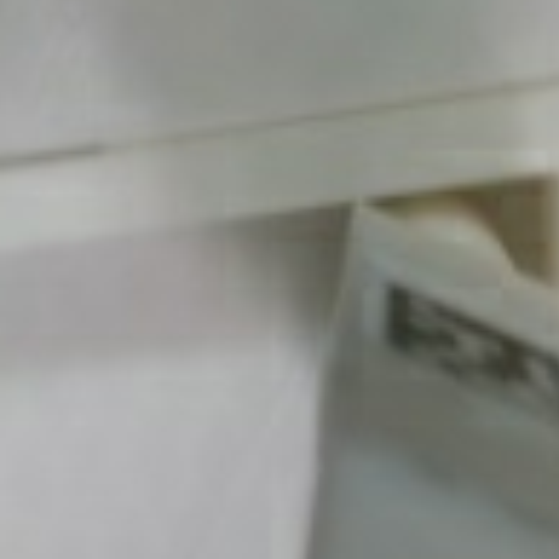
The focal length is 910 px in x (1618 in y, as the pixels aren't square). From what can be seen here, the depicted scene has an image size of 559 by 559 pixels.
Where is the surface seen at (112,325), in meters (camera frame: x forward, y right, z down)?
(0.155, -0.027, 0.004)

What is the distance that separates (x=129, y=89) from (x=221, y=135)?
0.013m

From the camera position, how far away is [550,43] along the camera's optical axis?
11.8 cm

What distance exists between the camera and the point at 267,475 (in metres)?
0.154

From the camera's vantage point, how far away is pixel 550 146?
11.9cm

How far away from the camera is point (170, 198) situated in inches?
5.06

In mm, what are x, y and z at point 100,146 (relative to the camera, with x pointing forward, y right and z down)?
(129, -24, -10)

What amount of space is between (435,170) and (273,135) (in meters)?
0.022

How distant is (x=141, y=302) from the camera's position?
0.506ft

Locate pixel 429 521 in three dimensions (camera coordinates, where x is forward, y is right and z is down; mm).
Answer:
(69, 11, 11)

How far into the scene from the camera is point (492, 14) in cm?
11.9

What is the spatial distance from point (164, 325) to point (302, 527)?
0.030m

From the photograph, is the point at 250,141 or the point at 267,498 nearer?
the point at 250,141

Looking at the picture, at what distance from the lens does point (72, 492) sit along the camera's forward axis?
159 mm

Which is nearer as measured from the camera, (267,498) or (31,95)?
(31,95)

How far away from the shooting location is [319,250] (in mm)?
149

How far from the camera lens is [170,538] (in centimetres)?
15.8
